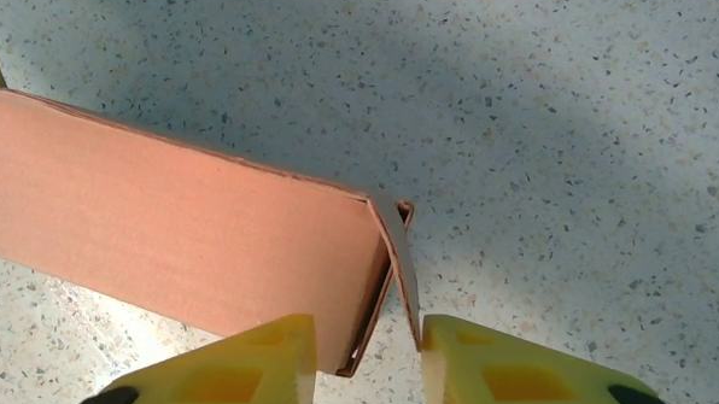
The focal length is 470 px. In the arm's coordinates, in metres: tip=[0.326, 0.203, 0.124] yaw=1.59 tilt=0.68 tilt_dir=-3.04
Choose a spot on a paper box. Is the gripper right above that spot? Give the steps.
Paper box: at (144, 220)
Going straight down, the gripper lands at: (385, 300)
Gap right in the image ≈ -0.065 m
Gap up in the image ≈ 0.026 m
Image right, in the arm's axes = (cos(yaw), sin(yaw)) = (cos(1.59), sin(1.59)) = (-0.019, 1.000)
Image up, in the arm's axes = (-sin(yaw), cos(yaw)) = (-1.000, -0.019)
Move = gap right * image right + gap up * image up = -0.065 * (-0.019, 1.000) + 0.026 * (-1.000, -0.019) = (-0.025, -0.065) m
Target = tip + move = (0.326, 0.203) + (-0.025, -0.065) = (0.301, 0.138) m
Distance to move = sqrt((-0.025)^2 + (-0.065)^2) = 0.070 m
Lined up (within 0.02 m)? 0.070 >= 0.02, so no
